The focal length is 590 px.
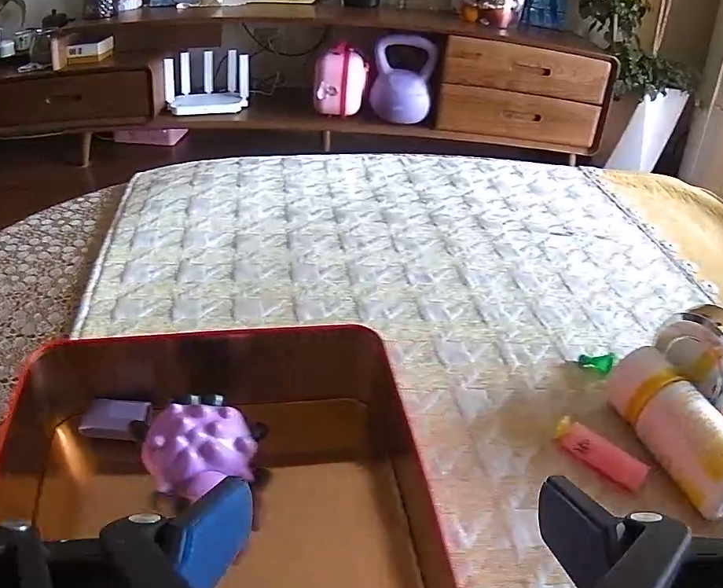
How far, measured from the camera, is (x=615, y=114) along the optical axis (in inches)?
65.08

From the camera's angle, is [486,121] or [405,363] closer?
[405,363]

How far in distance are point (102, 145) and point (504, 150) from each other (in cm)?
133.0

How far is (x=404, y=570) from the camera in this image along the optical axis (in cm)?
24.4

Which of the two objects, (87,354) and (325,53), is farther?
(325,53)

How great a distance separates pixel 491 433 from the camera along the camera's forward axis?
1.058 ft

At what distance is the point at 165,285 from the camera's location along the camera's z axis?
0.422 metres

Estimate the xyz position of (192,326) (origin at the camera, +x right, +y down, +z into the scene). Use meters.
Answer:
(-0.113, 0.021, 0.383)

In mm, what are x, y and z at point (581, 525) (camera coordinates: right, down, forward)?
(44, 46, 106)

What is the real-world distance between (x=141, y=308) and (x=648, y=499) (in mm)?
349

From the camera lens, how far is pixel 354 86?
1633 mm

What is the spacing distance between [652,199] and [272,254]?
17.78 inches

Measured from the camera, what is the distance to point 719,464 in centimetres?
25.7

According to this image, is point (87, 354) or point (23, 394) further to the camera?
point (87, 354)

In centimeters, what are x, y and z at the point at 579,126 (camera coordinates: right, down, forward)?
(65.1, -52.0, 165.2)

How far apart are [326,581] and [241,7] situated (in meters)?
1.763

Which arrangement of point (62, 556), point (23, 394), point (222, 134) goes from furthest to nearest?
point (222, 134) → point (23, 394) → point (62, 556)

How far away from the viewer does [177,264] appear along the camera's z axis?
1.459 feet

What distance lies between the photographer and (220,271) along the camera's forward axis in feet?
1.443

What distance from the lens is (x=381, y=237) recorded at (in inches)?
19.46

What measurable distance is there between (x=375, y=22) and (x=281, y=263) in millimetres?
1341

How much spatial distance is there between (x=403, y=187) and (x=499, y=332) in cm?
22.8

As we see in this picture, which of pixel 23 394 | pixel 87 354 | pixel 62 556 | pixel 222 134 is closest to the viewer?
pixel 62 556
